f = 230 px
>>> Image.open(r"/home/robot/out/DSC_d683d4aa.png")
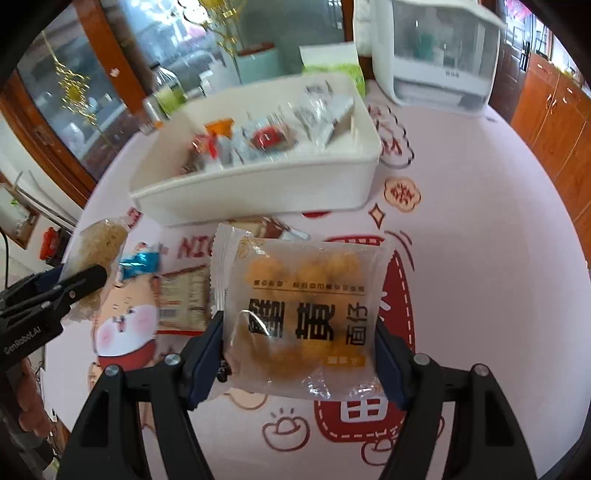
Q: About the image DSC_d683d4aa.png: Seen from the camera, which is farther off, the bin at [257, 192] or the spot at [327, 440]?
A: bin at [257, 192]
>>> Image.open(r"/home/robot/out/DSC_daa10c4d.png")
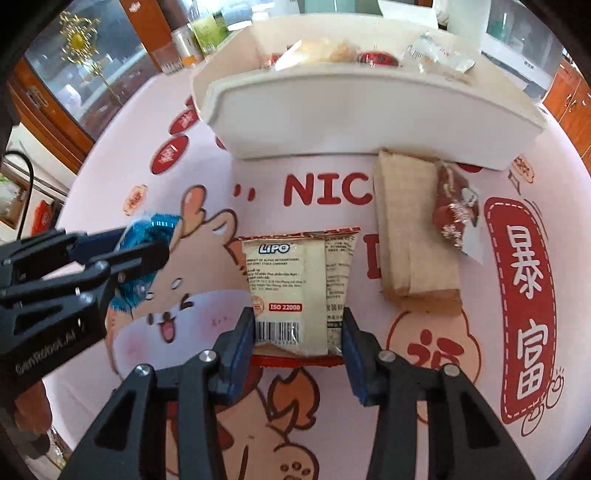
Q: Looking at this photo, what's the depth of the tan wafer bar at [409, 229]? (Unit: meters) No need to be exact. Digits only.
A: 0.13
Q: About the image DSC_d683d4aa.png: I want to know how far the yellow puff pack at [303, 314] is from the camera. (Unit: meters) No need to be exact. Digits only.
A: 0.09
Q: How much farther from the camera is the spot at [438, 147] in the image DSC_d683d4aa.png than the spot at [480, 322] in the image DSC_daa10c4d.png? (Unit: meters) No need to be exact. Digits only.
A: 0.16
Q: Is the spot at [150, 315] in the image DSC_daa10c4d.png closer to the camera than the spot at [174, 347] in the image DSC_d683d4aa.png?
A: yes
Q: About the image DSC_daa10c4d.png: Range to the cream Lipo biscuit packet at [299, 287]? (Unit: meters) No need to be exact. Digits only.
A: 0.11
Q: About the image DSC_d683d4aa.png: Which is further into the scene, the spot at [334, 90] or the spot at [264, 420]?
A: spot at [334, 90]
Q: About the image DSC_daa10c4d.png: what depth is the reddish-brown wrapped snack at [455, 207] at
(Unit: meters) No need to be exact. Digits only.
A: 0.12
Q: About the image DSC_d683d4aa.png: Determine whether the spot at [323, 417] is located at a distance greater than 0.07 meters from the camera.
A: yes
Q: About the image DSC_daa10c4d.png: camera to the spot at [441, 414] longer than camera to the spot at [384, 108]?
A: no
